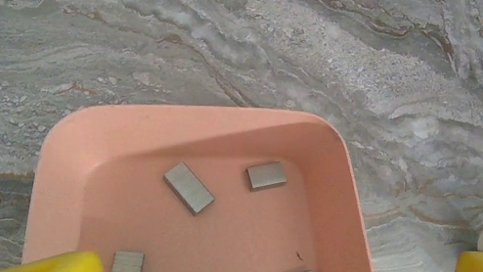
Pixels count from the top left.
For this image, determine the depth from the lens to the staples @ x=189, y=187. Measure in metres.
Around 0.193m.

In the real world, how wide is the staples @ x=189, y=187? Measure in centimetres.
My estimate is 1.4cm.

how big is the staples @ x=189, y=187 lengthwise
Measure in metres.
Somewhere around 0.026m.

